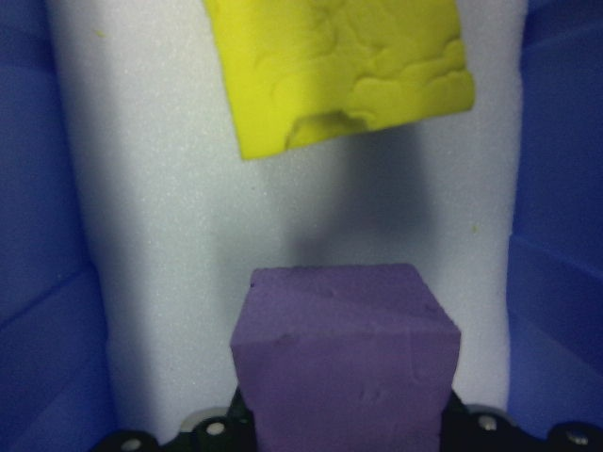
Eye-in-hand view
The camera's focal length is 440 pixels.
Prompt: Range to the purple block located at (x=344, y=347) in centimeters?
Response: Approximately 12.2 cm.

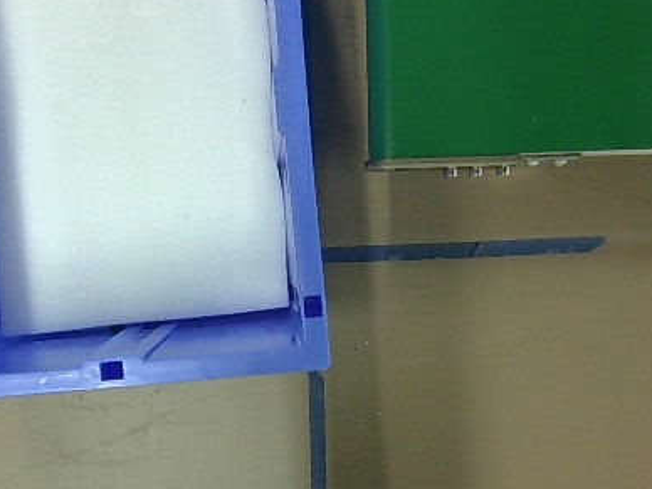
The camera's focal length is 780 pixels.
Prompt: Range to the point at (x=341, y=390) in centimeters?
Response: Approximately 41.8 cm.

